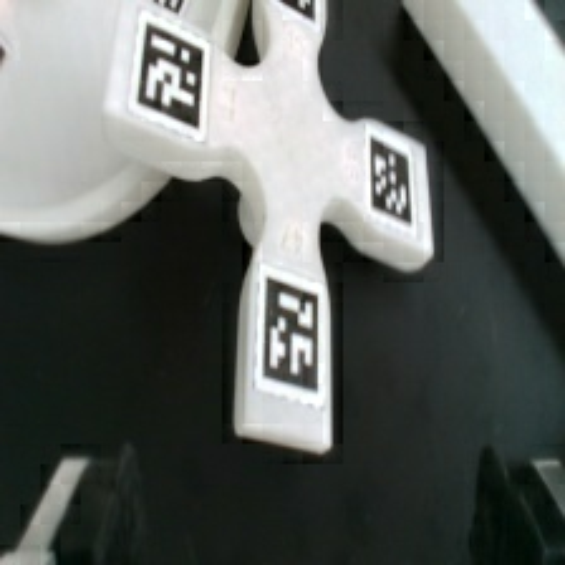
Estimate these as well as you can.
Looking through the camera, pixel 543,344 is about 187 millimetres away.
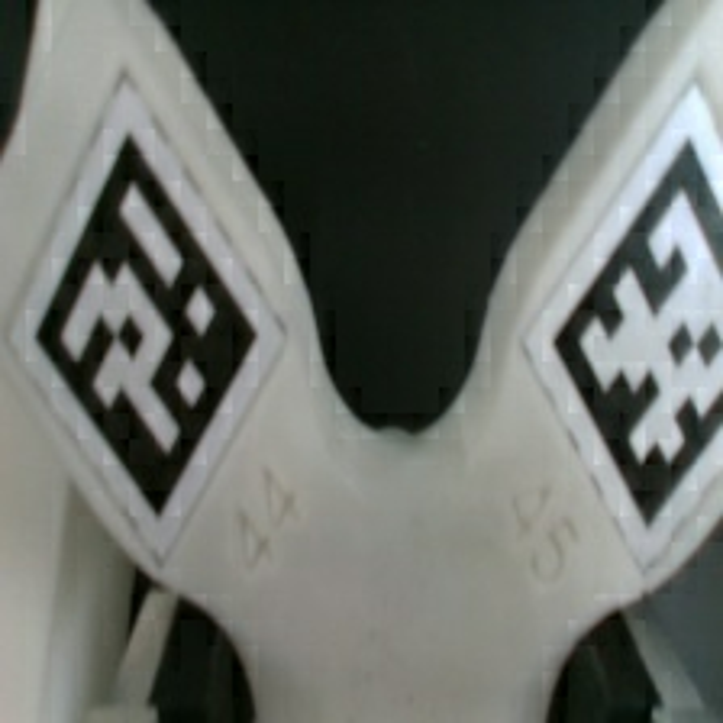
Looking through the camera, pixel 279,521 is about 59 millimetres away.
